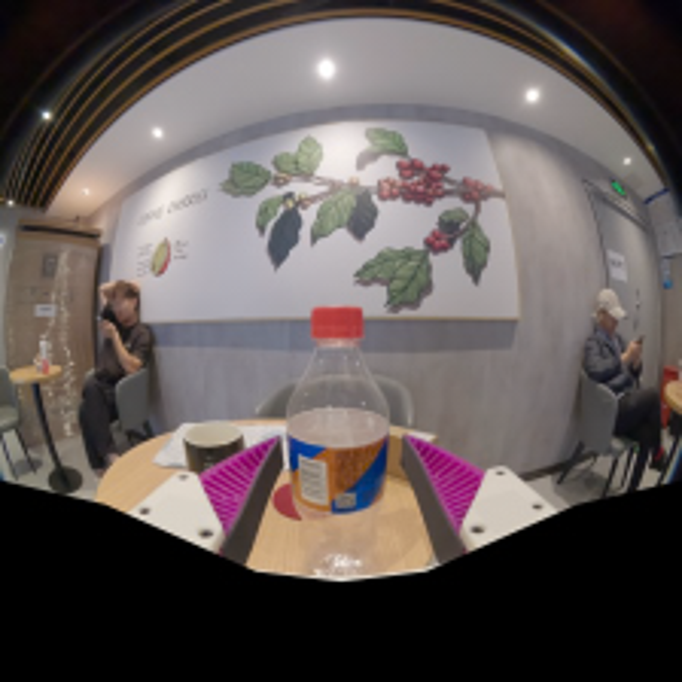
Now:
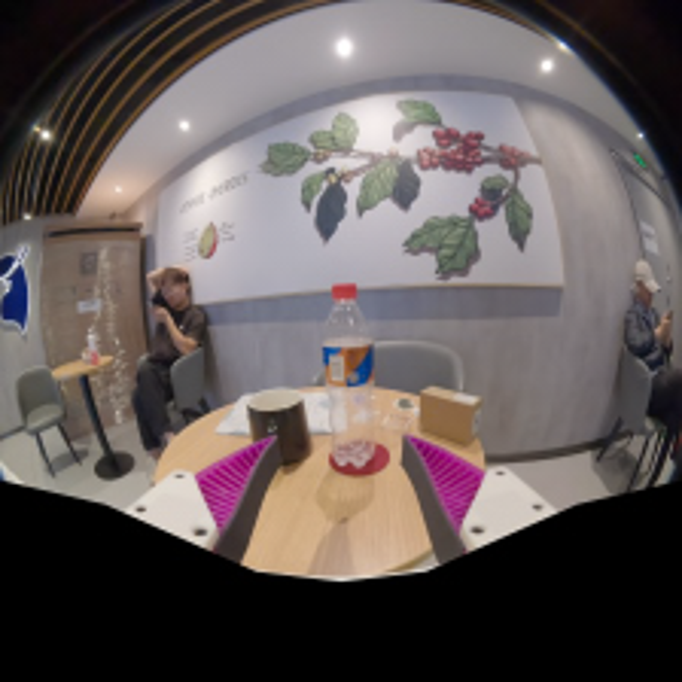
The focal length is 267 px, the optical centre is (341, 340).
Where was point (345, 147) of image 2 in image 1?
[307, 172]
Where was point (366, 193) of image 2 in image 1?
[322, 221]
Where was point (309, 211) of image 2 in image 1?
[262, 235]
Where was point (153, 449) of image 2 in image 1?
[98, 468]
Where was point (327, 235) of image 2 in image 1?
[278, 262]
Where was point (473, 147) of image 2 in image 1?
[436, 180]
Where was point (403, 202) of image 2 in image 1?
[358, 232]
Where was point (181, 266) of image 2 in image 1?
[133, 281]
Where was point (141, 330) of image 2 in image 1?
[90, 343]
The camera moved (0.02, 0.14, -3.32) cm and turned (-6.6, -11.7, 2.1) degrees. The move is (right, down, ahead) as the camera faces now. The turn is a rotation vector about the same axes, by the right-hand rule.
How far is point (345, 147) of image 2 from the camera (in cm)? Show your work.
Match in image 1: (307, 172)
Lens distortion: too large to triangulate
Depth by eye ≈ 119.9 cm
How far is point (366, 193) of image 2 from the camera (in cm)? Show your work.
Match in image 1: (322, 221)
Lens distortion: too large to triangulate
Depth by eye ≈ 122.6 cm
